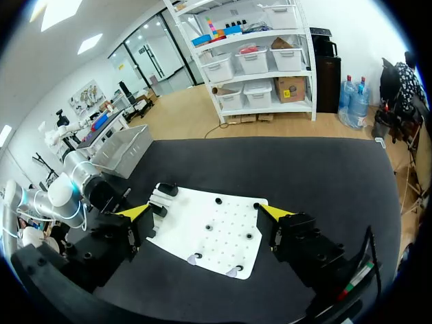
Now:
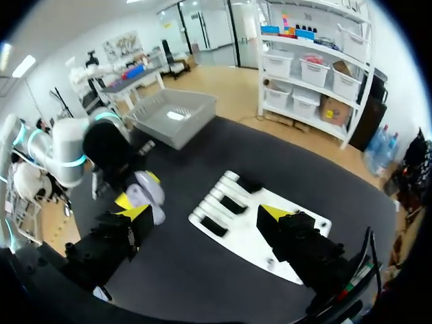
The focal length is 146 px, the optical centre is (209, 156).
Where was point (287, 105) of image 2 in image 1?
[244, 103]
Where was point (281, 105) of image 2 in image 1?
[238, 105]
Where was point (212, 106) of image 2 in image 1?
[145, 133]
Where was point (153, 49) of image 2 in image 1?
[114, 94]
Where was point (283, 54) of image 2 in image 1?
[221, 58]
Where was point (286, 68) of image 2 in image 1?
[226, 70]
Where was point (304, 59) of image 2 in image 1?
[239, 53]
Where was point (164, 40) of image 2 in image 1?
[121, 82]
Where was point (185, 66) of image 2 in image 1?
[147, 102]
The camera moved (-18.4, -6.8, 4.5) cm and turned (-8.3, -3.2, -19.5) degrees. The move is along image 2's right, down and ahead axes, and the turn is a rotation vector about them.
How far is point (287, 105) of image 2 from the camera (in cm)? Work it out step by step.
In image 1: (244, 103)
Lens distortion: too large to triangulate
Depth by eye ~ 143.9 cm
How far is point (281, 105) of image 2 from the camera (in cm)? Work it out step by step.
In image 1: (238, 105)
Lens distortion: too large to triangulate
Depth by eye ~ 143.0 cm
